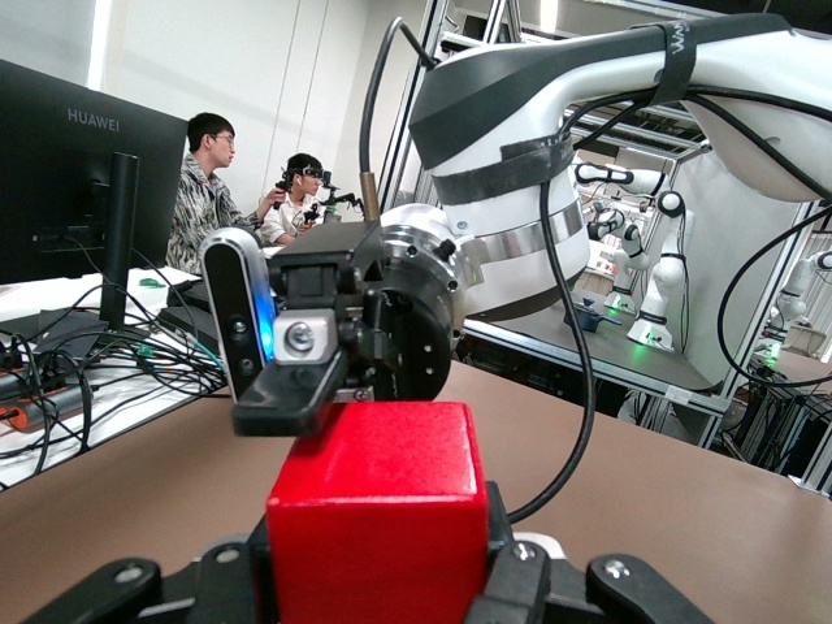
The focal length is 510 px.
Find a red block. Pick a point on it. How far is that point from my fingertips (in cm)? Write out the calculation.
Where the fingertips would meet: at (388, 508), depth ≈ 16.4 cm
Red block: at (377, 514), depth ≈ 10.9 cm
Forward = object depth - fingertip depth = 10.9 - 16.4 = -5.5 cm
Right of the fingertips ≈ 0.1 cm
Down from the fingertips ≈ -2.0 cm
Total distance = √(forward² + right² + down²) = √((-5.5)² + 0.1² + (-2.0)²) = 5.9 cm
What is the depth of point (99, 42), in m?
2.50
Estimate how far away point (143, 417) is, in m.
0.70
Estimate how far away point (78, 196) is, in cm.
83.4
